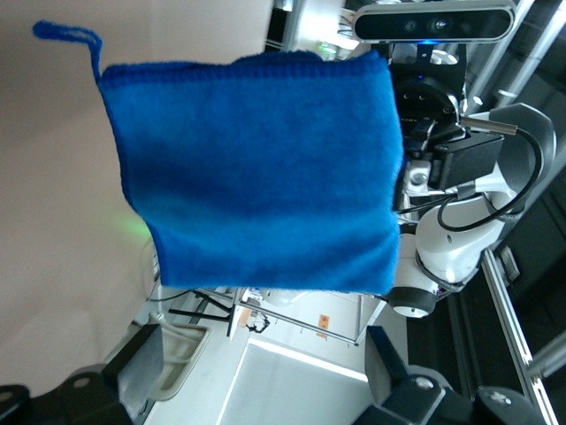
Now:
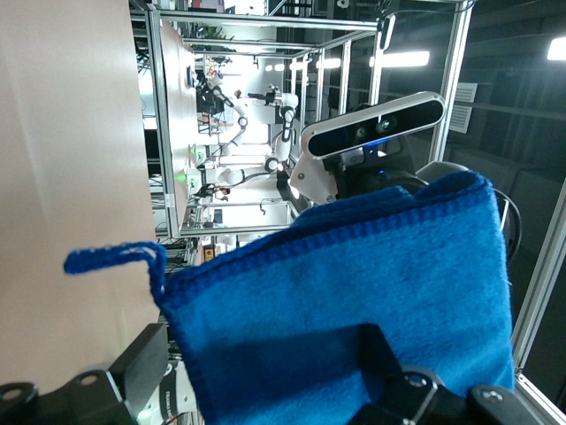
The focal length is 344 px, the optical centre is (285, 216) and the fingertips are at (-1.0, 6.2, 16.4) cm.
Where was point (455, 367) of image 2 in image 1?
[329, 227]
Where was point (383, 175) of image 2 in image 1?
[422, 81]
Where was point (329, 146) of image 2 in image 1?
[375, 31]
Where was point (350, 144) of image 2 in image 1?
[398, 36]
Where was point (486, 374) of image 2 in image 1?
[360, 246]
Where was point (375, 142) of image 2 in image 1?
[422, 44]
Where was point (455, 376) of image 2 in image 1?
[331, 236]
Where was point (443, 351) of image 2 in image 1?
[319, 210]
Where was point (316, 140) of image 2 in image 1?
[363, 21]
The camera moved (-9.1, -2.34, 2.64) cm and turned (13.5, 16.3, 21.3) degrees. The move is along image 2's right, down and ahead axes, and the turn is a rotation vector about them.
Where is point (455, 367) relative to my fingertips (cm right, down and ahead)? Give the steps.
Same point in image 1: (329, 227)
Lens distortion: small
Without the rotation = (329, 227) rotated by (-13.5, -16.3, -21.3) degrees = (249, 310)
Parallax in x = 249 − 455 = -206 px
Pixels from centre = 249 − 285 = -36 px
Depth = (focal length × move right − pixels from centre × move ahead) / parallax = (344 × (-9.1) − (-36) × 2.64) / (-206) = (-3130.4 − (-95.04)) / (-206) = -3035.36 / (-206) = 14.7 cm
Right of the camera = (x − centre x) × depth / focal length = (455 − 285) × 14.7 / 344 = 7.3 cm
Down from the camera = (y − centre y) × depth / focal length = (367 − 216) × 14.7 / 344 = 6.5 cm
Offset = (right, down, depth) − fingertips = (7.3, 6.5, 14.7) − (-1.0, 6.2, 16.4) = (8.3, 0.3, -1.7) cm
Would the fingertips close on that exact spot? no
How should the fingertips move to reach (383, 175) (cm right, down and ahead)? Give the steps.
Same point in image 1: (422, 81)
Lens distortion: small
Without the rotation = (422, 81) rotated by (-13.5, -16.3, -21.3) degrees = (277, 153)
Parallax in x = 277 − 383 = -106 px
Pixels from centre = 277 − 285 = -8 px
Depth = (focal length × move right − pixels from centre × move ahead) / parallax = (344 × (-9.1) − (-8) × 2.64) / (-106) = (-3130.4 − (-21.12)) / (-106) = -3109.28 / (-106) = 29.3 cm
Right of the camera = (x − centre x) × depth / focal length = (383 − 285) × 29.3 / 344 = 8.3 cm
Down from the camera = (y − centre y) × depth / focal length = (175 − 216) × 29.3 / 344 = -3.5 cm
Offset = (right, down, depth) − fingertips = (8.3, -3.5, 29.3) − (-1.0, 6.2, 16.4) = (9.3, -9.7, 12.9) cm
Would the fingertips close on that exact spot? no
